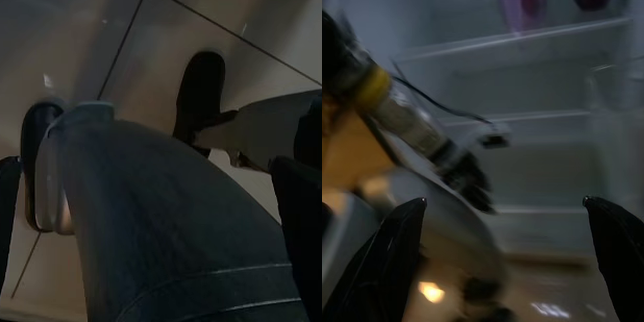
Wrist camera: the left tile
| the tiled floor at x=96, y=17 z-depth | 58.5 centimeters. |
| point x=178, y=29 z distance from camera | 63.6 centimeters. |
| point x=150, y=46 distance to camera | 62.5 centimeters. |
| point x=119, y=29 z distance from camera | 60.1 centimeters. |
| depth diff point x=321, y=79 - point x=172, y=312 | 65.1 centimeters. |
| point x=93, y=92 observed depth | 61.0 centimeters. |
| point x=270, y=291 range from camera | 12.0 centimeters. |
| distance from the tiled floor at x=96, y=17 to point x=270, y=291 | 53.7 centimeters. |
